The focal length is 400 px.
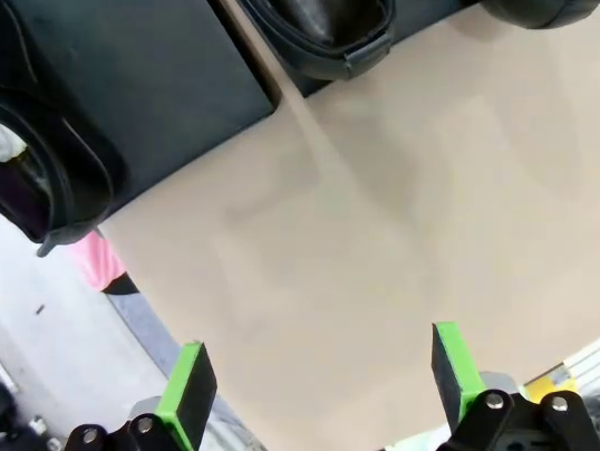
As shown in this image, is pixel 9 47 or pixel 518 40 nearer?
pixel 9 47

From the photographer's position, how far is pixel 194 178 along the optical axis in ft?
1.189

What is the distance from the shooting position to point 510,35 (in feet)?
0.956

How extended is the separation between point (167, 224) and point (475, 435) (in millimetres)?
348

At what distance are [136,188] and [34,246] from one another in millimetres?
1596

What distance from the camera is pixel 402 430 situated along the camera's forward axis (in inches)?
16.26

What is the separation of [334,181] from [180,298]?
0.644 feet

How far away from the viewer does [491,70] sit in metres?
0.303

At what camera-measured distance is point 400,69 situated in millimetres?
314

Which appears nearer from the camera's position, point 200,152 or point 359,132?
point 200,152

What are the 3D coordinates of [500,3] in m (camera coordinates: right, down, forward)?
(0.119, -0.135, 0.198)

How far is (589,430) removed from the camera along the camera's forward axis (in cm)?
6.9

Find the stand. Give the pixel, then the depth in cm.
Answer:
(125, 56), 25.8 cm

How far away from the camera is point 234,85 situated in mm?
269

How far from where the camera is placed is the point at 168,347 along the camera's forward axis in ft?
4.855

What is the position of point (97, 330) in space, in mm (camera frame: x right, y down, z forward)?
(-885, 455, 1573)

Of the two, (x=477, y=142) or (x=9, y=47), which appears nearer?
(x=9, y=47)

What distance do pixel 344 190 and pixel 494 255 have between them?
0.154 meters
